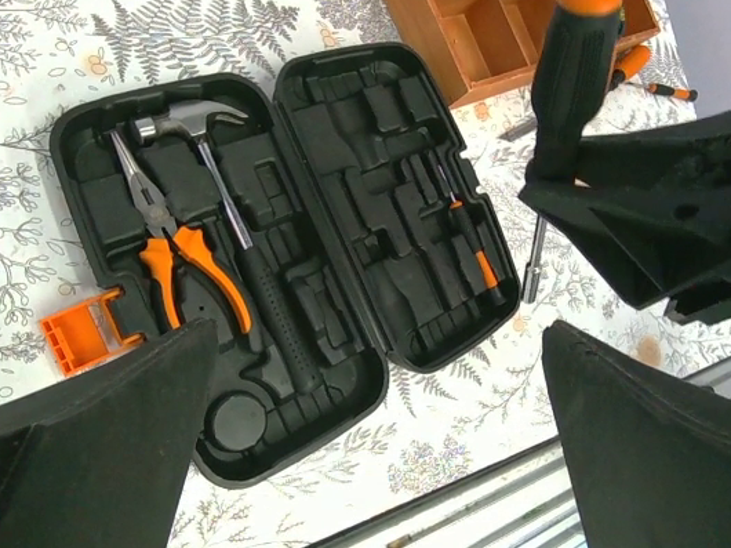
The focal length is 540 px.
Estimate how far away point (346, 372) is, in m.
0.392
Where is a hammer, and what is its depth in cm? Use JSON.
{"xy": [186, 120], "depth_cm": 34.9}
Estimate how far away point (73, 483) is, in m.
0.082
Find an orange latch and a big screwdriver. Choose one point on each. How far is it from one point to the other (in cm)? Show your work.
Orange latch: pixel (82, 334), depth ≈ 31.0 cm
Big screwdriver: pixel (575, 65), depth ≈ 20.2 cm
Gap across the image ≈ 27.6 cm
Depth gap = 31.0 − 20.2 = 10.8 cm
Distance = √(gap across the image² + depth gap²) = √(27.6² + 10.8²) = 29.6 cm
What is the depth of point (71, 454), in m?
0.081
